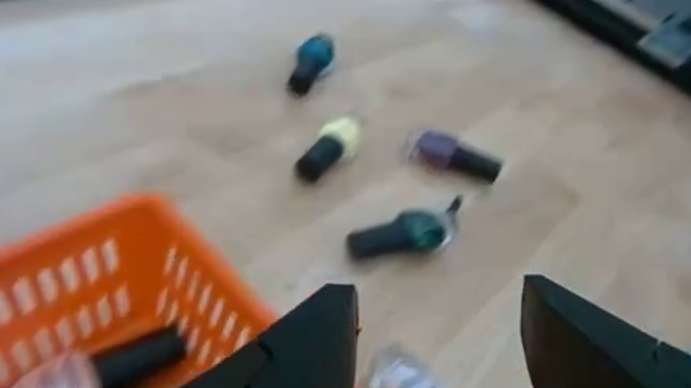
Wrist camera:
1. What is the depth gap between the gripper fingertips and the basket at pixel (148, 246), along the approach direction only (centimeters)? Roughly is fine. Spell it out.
Eight centimetres.
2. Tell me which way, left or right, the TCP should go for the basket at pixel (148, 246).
Left.
